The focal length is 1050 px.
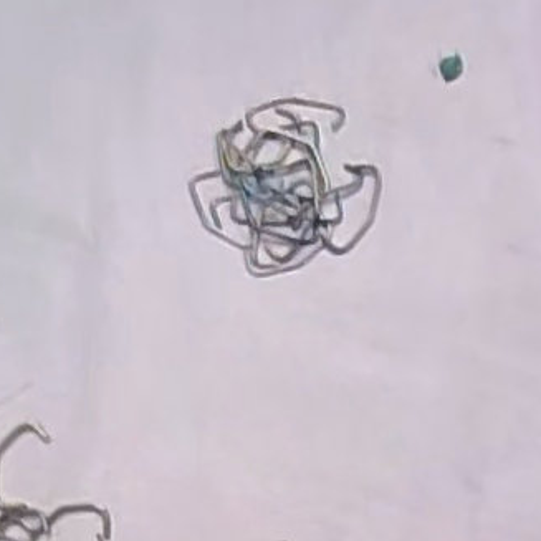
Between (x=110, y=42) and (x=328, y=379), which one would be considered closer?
(x=328, y=379)

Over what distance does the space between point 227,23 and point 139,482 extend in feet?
0.680

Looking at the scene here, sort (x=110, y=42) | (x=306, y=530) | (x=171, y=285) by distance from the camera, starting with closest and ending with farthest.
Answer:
(x=306, y=530)
(x=171, y=285)
(x=110, y=42)

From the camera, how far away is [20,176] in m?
0.457

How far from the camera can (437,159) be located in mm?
443

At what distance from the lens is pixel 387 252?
1.415 ft

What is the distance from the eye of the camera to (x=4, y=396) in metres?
0.415

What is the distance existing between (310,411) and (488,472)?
73 millimetres

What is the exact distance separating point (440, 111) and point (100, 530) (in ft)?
0.734

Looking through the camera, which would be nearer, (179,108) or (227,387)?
(227,387)

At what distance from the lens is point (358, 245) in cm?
43.3

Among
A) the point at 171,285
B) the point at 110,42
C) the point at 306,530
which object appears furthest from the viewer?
the point at 110,42

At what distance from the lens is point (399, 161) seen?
0.445m

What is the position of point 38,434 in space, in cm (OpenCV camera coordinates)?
(-9.1, 6.4, 40.8)

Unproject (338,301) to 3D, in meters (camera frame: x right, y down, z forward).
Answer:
(0.028, 0.013, 0.426)

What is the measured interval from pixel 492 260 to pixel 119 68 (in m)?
0.182

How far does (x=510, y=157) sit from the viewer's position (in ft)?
1.450

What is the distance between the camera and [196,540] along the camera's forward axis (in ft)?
1.284

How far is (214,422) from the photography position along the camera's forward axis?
16.09 inches

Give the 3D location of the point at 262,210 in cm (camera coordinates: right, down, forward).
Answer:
(-0.3, -2.4, 44.0)

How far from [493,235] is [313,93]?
10.1 cm

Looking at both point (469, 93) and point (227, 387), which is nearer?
point (227, 387)

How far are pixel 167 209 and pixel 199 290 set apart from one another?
0.039 metres
